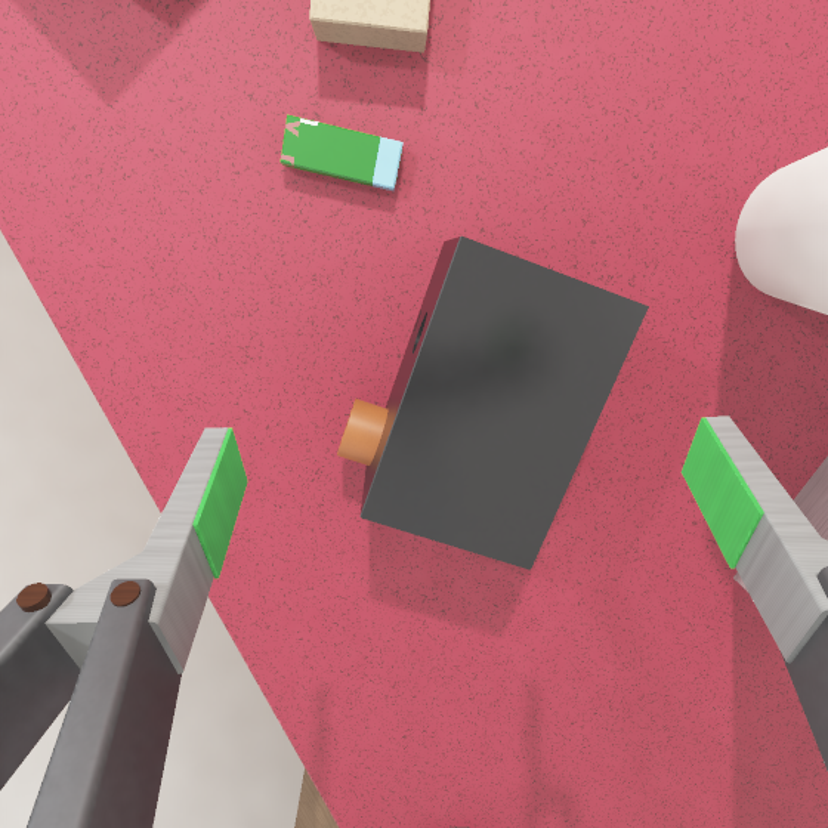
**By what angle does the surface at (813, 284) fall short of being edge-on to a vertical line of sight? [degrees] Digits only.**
7

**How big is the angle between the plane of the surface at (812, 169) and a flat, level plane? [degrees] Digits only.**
82

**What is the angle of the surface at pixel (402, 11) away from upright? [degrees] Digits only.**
90

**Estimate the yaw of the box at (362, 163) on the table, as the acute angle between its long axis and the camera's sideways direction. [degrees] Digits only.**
12

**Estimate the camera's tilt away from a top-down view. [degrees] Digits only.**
15

